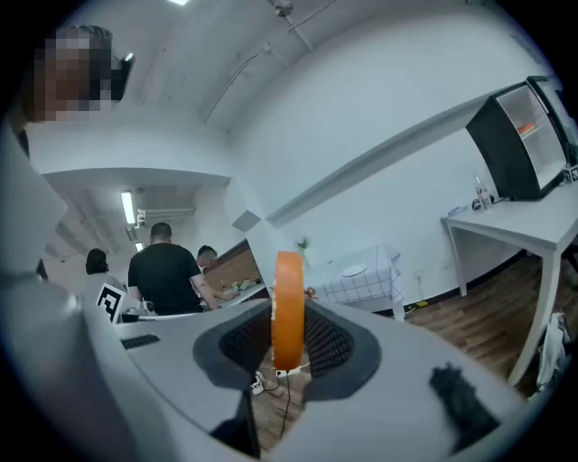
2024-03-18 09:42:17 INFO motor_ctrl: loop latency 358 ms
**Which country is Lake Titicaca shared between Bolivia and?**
Lake Titicaca is shared between Bolivia and Peru.

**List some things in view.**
Gripper, orange object, people, tables, checked tablecloth, plant, ceiling light

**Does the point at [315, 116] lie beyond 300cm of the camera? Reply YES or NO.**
NO.

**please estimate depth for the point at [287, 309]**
Approx. 9.4cm.

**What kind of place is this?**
It is an indoor room with white walls and a wood-look floor.

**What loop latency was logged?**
358 ms

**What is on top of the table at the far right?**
A black and white open box-like cabinet

